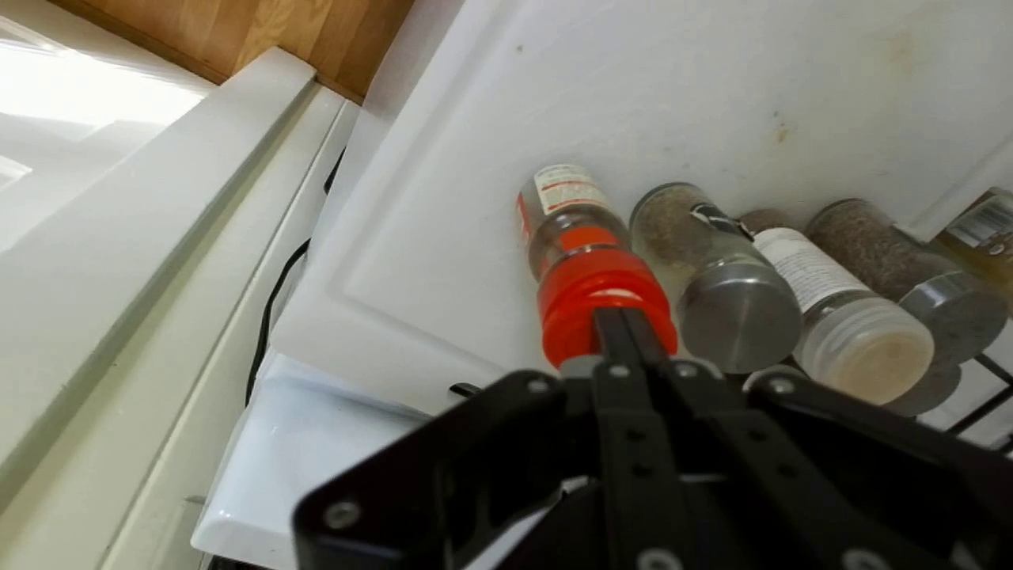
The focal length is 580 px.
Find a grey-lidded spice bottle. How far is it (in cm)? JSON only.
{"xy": [905, 271], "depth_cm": 25.4}
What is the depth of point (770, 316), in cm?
21.5
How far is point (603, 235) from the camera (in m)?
0.202
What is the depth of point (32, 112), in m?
0.756
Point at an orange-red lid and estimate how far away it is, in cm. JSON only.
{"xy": [603, 278], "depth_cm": 17.2}
